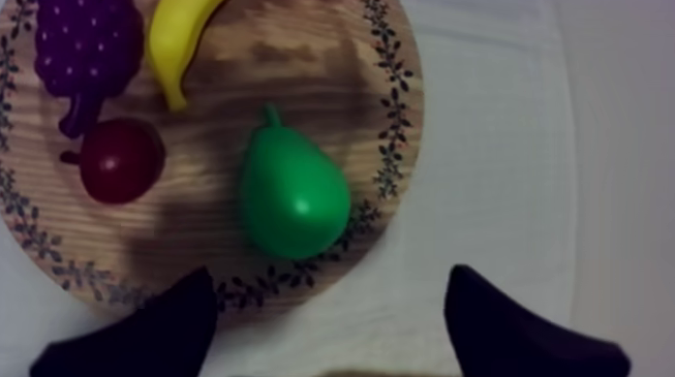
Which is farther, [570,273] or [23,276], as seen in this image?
[570,273]

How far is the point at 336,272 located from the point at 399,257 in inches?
2.22

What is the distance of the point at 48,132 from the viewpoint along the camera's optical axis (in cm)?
19.5

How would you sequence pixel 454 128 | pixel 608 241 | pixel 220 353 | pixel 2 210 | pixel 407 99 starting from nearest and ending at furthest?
pixel 2 210 < pixel 220 353 < pixel 407 99 < pixel 454 128 < pixel 608 241

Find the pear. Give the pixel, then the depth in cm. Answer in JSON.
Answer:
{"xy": [292, 196], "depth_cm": 19.9}

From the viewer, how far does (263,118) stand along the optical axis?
0.804ft

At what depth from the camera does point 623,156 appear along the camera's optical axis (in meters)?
0.312

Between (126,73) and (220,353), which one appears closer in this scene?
(126,73)

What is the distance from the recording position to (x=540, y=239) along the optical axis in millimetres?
342

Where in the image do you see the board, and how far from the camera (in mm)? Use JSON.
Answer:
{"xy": [397, 119], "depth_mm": 268}

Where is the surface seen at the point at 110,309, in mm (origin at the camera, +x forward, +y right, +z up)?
(206, -137, -72)

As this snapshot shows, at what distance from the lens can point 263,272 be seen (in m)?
0.242

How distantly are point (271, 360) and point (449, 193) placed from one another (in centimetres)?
18.0

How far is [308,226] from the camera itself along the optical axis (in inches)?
7.92

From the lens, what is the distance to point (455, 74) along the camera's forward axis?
297 millimetres

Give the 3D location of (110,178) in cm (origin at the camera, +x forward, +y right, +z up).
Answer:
(17.8, -11.4, 0.5)

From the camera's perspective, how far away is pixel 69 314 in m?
0.207

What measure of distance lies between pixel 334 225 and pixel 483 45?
209 millimetres

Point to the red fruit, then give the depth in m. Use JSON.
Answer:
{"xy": [118, 160], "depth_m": 0.179}

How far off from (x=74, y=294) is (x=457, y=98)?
0.991 feet
